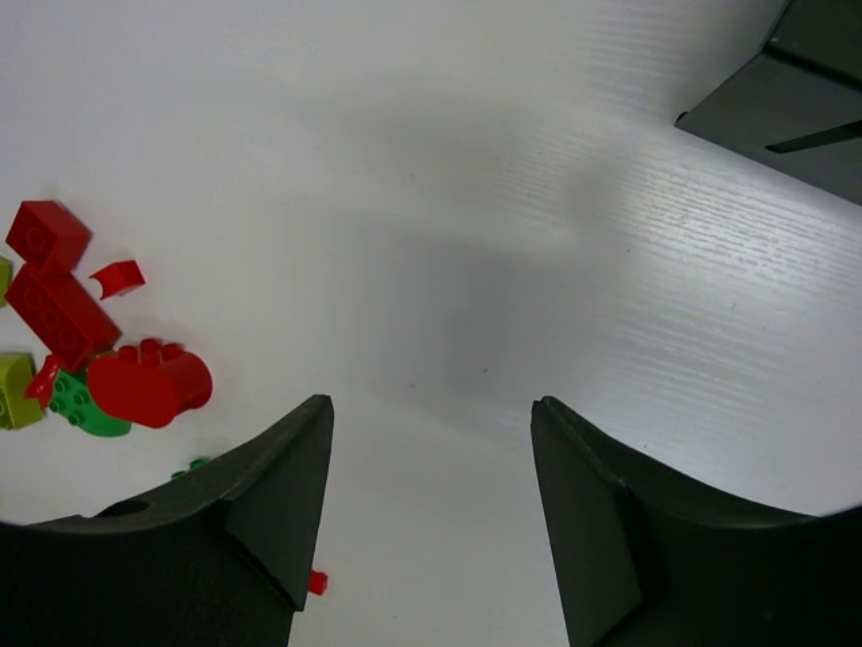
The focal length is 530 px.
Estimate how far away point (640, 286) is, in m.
0.240
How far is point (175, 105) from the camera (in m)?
0.281
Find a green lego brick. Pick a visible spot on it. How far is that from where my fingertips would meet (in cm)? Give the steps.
Where the fingertips would meet: at (430, 407), depth ≈ 14.9 cm
Green lego brick: at (73, 403), depth ≈ 33.0 cm
Ahead = object depth - fingertip depth = 33.0 - 14.9 = 18.1 cm
Right of the fingertips ≈ -22.9 cm
Down from the fingertips ≈ 2.5 cm
Total distance = √(ahead² + right² + down²) = √(18.1² + (-22.9)² + 2.5²) = 29.3 cm
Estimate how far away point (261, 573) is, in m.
0.088
